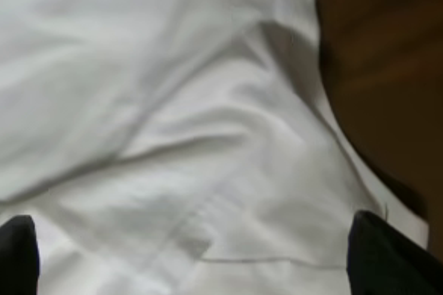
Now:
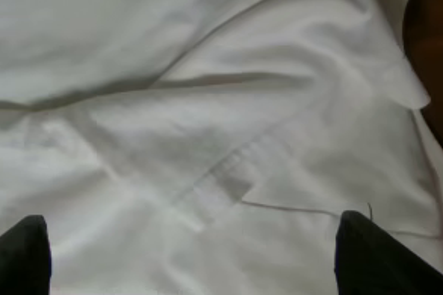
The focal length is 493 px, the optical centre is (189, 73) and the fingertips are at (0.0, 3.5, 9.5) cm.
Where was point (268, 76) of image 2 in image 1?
[207, 139]
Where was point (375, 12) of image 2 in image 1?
[276, 69]
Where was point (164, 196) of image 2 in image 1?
[131, 265]
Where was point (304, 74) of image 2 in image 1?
[238, 132]
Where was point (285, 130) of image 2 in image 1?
[231, 187]
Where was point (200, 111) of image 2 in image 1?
[152, 181]
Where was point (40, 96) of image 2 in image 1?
[16, 190]
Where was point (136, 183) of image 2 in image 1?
[106, 257]
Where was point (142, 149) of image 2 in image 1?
[107, 224]
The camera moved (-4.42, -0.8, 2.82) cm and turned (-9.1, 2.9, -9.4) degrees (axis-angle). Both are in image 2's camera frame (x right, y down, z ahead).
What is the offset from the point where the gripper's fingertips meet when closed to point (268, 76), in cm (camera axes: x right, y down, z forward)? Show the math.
In image 1: (207, 139)
Lens distortion: small
Without the rotation = (207, 139) rotated by (9.1, -2.9, 9.4) degrees = (178, 61)
Shift in x = 178 - 268 = -90 px
Pixels from centre = 178 - 189 = -11 px
Depth = (focal length * move right - pixels from centre * move ahead) / shift = (493 * (-4.42) - (-11) * 2.82) / (-90) = (-2179.06 - (-31.02)) / (-90) = -2148.04 / (-90) = 23.9 cm
Right of the camera = (x - centre x) * depth / focal length = (268 - 189) * 23.9 / 493 = 3.8 cm
Down from the camera = (y - centre y) * depth / focal length = (76 - 73) * 23.9 / 493 = 0.1 cm
From the fingertips = (right, down, depth) - fingertips = (3.8, 0.1, 23.9) - (0.0, 3.5, 9.5) = (3.8, -3.4, 14.4) cm
Would closing now pinch that exact spot? no
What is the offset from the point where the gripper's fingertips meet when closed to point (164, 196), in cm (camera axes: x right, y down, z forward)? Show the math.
In image 1: (131, 265)
Lens distortion: small
Without the rotation = (131, 265) rotated by (9.1, -2.9, 9.4) degrees = (86, 168)
Shift in x = 86 - 164 = -78 px
Pixels from centre = 86 - 189 = -103 px
Depth = (focal length * move right - pixels from centre * move ahead) / shift = (493 * (-4.42) - (-103) * 2.82) / (-78) = (-2179.06 - (-290.46)) / (-78) = -1888.6 / (-78) = 24.2 cm
Right of the camera = (x - centre x) * depth / focal length = (164 - 189) * 24.2 / 493 = -1.2 cm
Down from the camera = (y - centre y) * depth / focal length = (196 - 73) * 24.2 / 493 = 6.0 cm
From the fingertips = (right, down, depth) - fingertips = (-1.2, 6.0, 24.2) - (0.0, 3.5, 9.5) = (-1.2, 2.5, 14.7) cm
Would closing now pinch that exact spot? no
